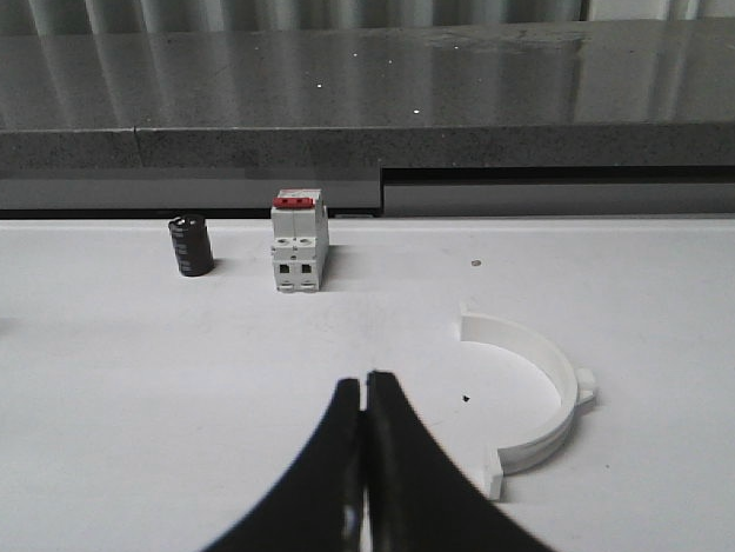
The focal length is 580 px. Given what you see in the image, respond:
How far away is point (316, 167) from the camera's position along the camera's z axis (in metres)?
0.55

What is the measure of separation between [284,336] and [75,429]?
0.467ft

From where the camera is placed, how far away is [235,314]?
447mm

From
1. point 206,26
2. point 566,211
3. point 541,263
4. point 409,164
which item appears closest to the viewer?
point 541,263

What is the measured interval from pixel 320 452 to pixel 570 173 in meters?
0.53

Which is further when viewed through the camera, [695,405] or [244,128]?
[244,128]

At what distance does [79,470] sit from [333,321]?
18.8cm

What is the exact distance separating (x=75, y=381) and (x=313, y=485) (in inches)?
14.41

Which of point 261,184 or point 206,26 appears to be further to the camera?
point 206,26

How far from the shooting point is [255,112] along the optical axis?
1.864ft

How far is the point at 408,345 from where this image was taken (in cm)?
40.8

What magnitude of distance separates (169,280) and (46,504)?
0.720 ft

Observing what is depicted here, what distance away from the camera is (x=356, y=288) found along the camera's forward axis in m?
0.47

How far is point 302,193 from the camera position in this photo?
47.3cm

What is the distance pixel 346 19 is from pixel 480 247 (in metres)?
0.64

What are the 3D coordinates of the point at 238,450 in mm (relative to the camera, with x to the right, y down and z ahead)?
(-73, 99, 332)

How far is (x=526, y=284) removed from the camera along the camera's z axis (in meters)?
0.47

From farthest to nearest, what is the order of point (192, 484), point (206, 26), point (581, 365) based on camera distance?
point (206, 26) > point (581, 365) > point (192, 484)

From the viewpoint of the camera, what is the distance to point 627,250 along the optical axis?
0.51m

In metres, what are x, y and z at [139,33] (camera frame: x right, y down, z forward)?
(-0.410, -0.435, 1.035)

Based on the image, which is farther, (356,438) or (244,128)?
(244,128)

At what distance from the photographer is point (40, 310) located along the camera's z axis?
464 millimetres

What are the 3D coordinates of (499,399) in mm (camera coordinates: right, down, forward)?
(81, 76, 359)
